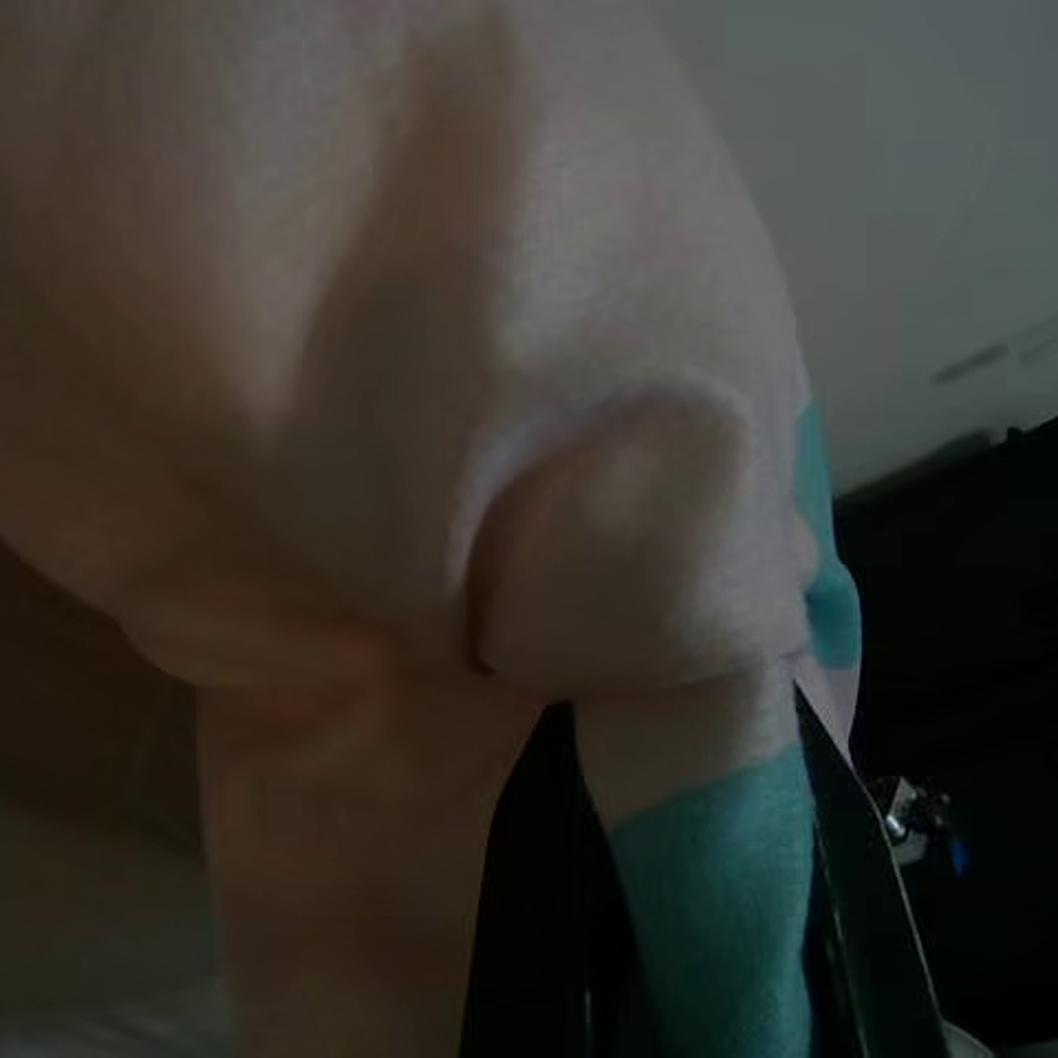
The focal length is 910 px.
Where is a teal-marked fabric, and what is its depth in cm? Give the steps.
Pixel: (713, 860)
Edges: (629, 901), (807, 901)
Size in the image = 807 - 629 = 178 px
Physical size: about 1.3 cm
Depth = focal length * physical size / size in the image = 910 * 1.3 / 178 = 6.6 cm
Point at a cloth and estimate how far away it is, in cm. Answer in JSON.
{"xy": [347, 336], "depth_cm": 7.2}
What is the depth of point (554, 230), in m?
0.07
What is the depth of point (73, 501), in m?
0.10
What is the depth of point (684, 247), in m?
0.08
